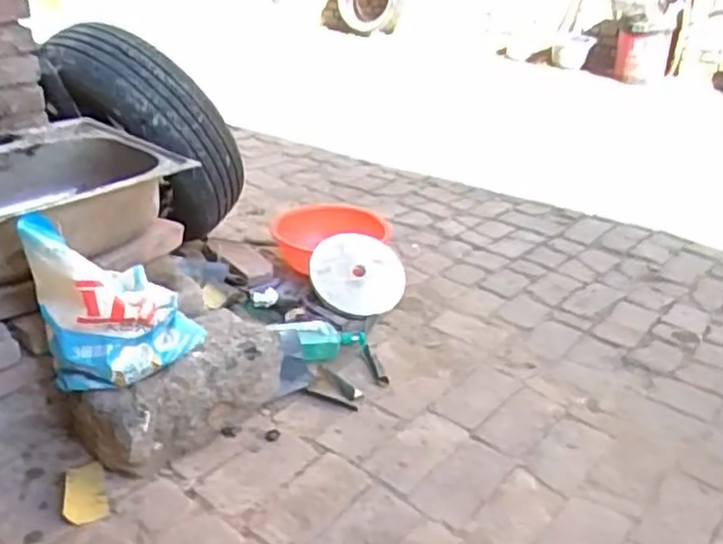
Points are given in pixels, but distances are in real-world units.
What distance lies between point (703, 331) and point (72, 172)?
1.568 m

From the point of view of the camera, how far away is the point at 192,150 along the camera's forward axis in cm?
171.6

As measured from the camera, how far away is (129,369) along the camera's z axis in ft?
3.898

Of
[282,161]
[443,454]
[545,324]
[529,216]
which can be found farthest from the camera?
[282,161]

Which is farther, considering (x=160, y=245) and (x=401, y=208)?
(x=401, y=208)

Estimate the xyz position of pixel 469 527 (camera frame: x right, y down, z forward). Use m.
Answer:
(0.186, 0.442, 1.173)

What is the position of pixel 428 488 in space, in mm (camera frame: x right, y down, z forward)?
(122, 395, 1238)

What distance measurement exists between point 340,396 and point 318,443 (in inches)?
5.20

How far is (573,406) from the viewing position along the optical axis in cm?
148.7

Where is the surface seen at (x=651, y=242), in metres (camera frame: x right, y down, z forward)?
(0.905, -0.092, 2.124)

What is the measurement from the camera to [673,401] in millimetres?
1499

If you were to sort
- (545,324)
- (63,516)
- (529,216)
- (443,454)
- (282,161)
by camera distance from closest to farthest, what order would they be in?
(63,516) → (443,454) → (545,324) → (529,216) → (282,161)

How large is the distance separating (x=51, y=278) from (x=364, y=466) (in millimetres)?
653

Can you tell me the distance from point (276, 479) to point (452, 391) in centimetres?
45.5

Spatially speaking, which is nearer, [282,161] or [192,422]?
[192,422]

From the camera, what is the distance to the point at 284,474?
1276 mm

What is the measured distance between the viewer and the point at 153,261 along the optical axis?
1.424 m

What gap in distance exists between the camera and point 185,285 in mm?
1458

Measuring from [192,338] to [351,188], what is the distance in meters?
1.273

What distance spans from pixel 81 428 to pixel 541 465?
87.3 cm

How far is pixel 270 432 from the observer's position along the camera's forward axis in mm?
1368

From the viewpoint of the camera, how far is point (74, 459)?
128.3cm

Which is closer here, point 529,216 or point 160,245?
point 160,245
